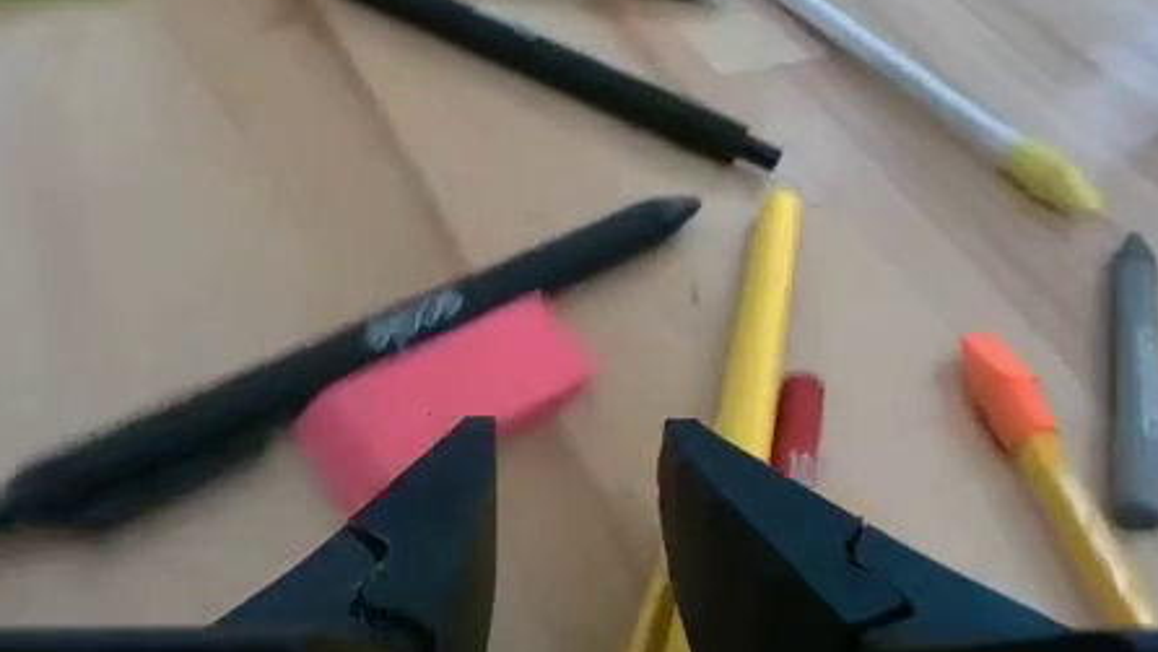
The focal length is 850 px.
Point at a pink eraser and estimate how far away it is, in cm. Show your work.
Pixel: (450, 396)
Opposite edges: (311, 463), (575, 335)
Apparent size = √((575 - 311)² + (463 - 335)²) = 293 px
Actual size ≈ 5.1 cm
Distance from the camera = focal length × actual size / apparent size = 850 × 5.1 / 293 = 14.8 cm
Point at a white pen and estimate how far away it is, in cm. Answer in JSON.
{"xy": [824, 14], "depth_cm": 24.5}
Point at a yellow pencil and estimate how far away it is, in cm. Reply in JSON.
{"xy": [754, 328], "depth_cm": 16.3}
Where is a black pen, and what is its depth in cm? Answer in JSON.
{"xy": [333, 364], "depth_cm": 13.9}
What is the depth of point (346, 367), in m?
0.14
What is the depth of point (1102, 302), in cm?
19.6
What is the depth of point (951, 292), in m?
0.19
